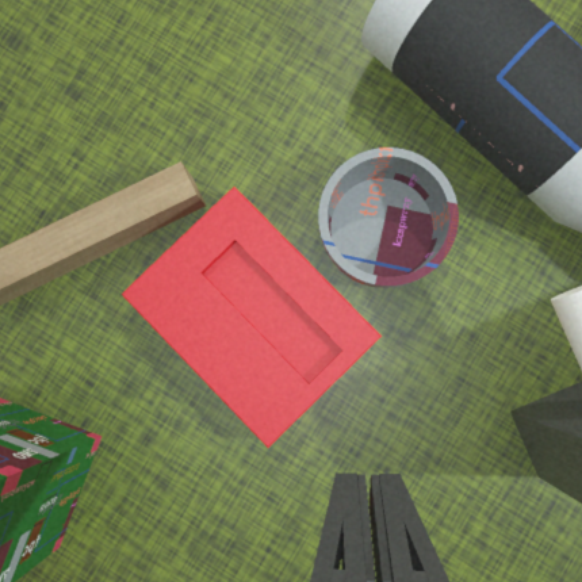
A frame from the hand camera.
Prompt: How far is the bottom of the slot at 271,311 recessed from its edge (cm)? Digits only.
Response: 0.4

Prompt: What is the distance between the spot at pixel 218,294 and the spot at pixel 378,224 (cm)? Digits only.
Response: 6.6

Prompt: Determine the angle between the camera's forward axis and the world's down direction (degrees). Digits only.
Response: 6

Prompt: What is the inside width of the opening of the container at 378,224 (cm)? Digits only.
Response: 4.2

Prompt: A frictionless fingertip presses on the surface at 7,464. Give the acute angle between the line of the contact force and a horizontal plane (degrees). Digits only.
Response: 0

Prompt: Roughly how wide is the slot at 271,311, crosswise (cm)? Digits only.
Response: 1.7

